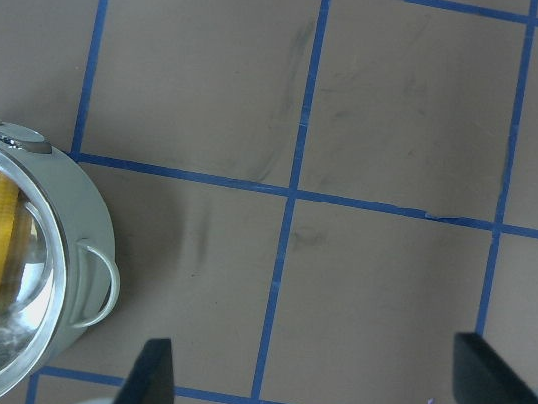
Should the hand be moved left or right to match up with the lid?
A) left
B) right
A) left

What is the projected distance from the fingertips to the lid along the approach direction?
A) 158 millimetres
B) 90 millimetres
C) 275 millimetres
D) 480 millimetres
C) 275 millimetres

